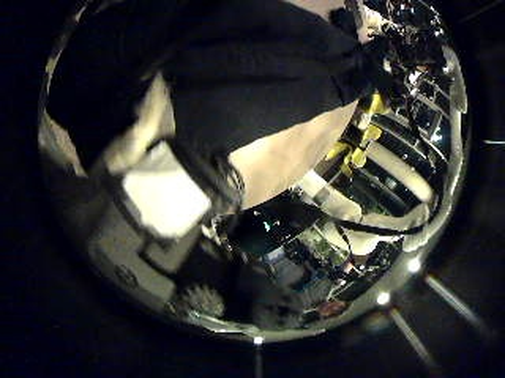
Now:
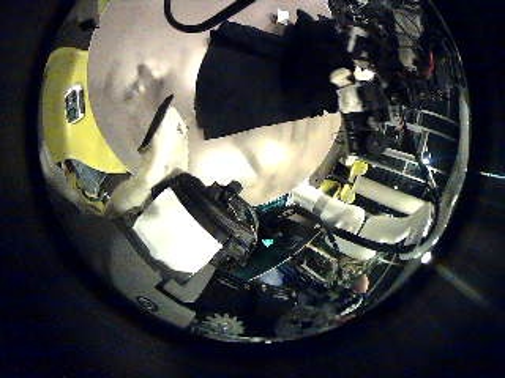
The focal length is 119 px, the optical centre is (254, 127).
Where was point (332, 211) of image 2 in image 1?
[332, 203]
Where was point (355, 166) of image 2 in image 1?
[369, 130]
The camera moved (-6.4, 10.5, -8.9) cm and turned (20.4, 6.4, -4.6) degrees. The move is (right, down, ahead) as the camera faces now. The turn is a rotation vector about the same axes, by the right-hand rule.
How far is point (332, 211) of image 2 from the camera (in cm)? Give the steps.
Same point in image 1: (332, 203)
Lens distortion: too large to triangulate
Depth by eye ≈ 32.5 cm
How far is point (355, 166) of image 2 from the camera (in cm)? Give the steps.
Same point in image 1: (369, 130)
Lens distortion: too large to triangulate
Depth by eye ≈ 249.4 cm
